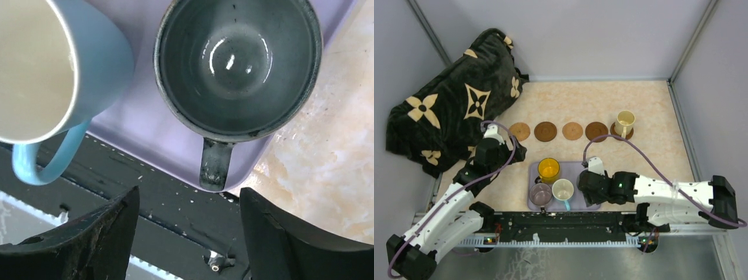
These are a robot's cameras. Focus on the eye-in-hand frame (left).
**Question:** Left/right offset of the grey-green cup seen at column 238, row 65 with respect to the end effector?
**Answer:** right by 4 cm

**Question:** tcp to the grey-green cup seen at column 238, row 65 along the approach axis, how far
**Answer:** approximately 10 cm

